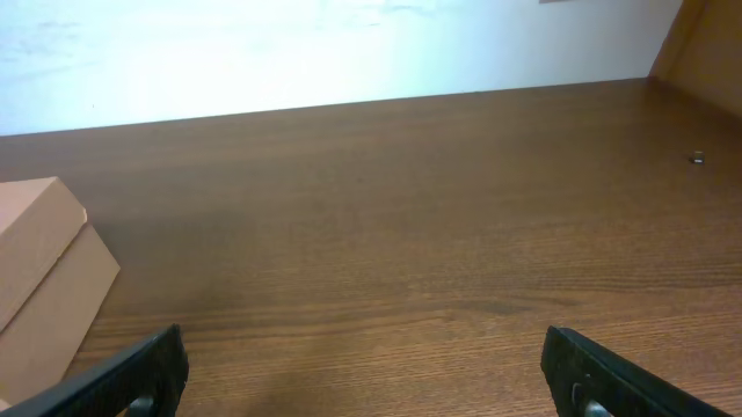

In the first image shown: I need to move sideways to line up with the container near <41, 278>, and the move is 215 mm left.
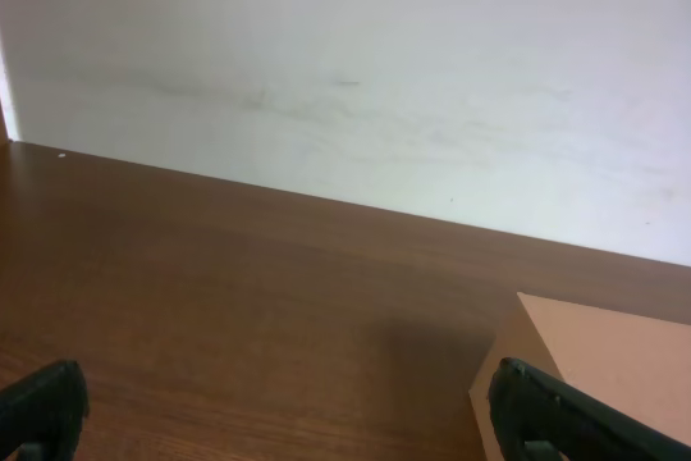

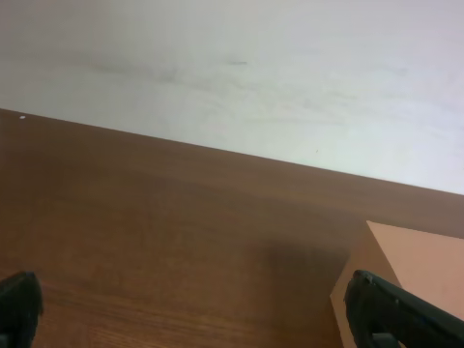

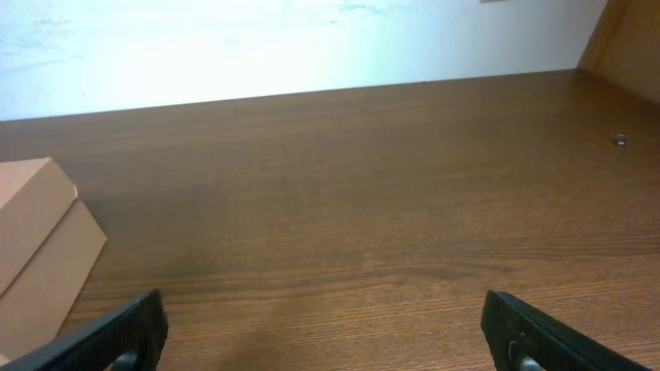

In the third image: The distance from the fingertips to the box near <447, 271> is 247 mm.
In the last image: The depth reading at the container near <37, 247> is 245 mm.
